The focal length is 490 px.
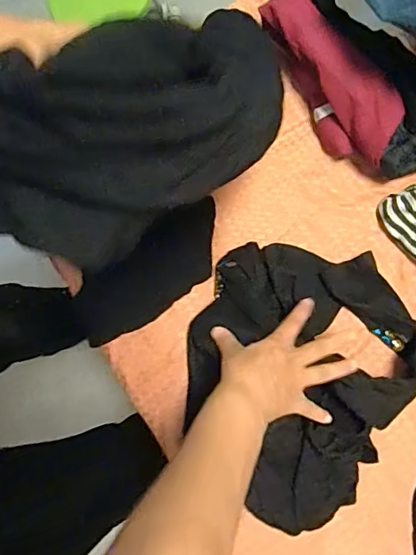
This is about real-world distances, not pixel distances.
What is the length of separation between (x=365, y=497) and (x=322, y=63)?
22.56 inches

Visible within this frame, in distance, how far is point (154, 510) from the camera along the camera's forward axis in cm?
38.8

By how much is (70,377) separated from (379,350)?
755 millimetres

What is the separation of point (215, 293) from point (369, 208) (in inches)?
9.99

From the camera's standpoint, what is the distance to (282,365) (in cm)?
53.5

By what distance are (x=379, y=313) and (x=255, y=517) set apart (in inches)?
11.79

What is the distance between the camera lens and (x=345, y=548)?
0.65m

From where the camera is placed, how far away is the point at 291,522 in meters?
0.66

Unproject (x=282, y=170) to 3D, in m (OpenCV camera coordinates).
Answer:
(0.117, -0.166, 0.715)

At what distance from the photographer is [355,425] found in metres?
0.61

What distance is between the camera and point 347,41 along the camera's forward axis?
598mm

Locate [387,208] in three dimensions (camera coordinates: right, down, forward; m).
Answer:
(0.256, -0.098, 0.651)

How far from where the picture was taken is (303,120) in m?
0.72

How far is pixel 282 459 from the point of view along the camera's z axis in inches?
25.87

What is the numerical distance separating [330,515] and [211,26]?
2.236 ft

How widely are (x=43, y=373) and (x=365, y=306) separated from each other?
2.603 ft

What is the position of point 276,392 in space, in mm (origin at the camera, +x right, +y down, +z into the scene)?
(76, 113, 524)

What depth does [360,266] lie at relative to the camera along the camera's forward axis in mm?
653
